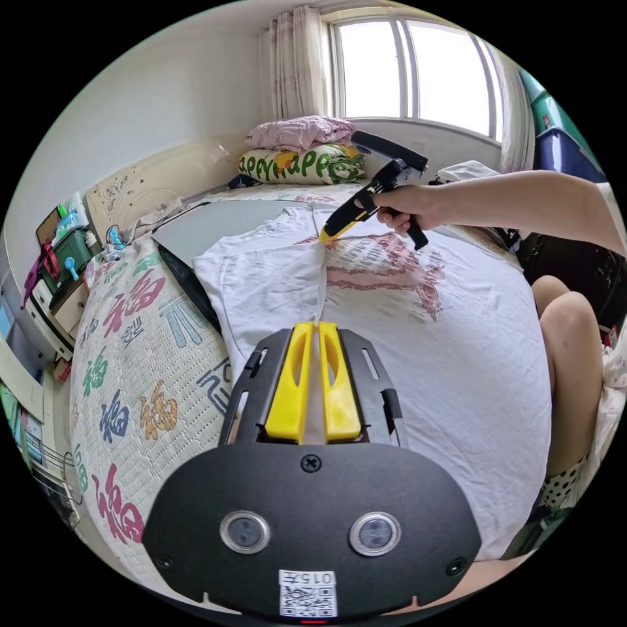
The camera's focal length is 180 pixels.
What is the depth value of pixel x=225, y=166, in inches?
80.8 inches.
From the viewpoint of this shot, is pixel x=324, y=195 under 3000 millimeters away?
Yes.
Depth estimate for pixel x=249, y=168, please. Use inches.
73.9 inches.
